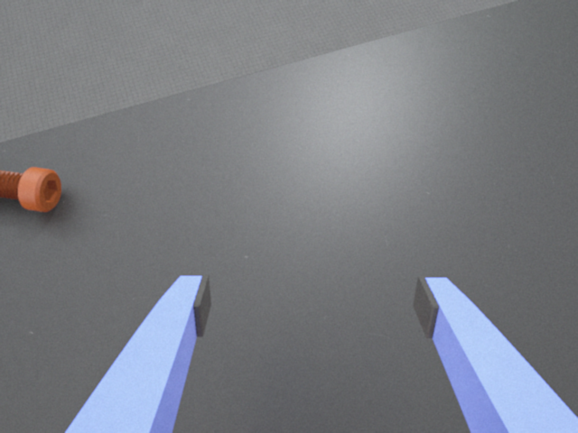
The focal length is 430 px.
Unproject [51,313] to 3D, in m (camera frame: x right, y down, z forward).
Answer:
(-0.161, 0.066, 0.292)

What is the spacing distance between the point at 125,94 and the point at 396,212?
1017mm

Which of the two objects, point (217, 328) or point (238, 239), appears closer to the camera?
point (217, 328)

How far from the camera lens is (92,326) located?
0.290 meters

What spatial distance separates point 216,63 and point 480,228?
1.034m

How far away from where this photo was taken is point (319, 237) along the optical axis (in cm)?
32.1

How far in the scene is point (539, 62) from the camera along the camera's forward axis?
399 millimetres

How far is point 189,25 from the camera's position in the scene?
1254mm

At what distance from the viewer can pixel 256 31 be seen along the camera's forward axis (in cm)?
125.4

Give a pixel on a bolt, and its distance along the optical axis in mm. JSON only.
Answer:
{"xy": [32, 188], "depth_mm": 296}

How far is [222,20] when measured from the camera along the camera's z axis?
126.7 centimetres

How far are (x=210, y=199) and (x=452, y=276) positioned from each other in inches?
7.38

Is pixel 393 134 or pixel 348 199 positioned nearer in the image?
pixel 348 199

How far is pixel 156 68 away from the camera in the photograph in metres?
1.186

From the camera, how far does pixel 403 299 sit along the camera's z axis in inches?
11.97

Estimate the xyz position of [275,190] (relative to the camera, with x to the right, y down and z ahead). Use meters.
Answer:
(-0.010, -0.020, 0.336)

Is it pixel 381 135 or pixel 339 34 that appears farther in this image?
pixel 339 34

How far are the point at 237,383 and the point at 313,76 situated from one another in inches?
10.29
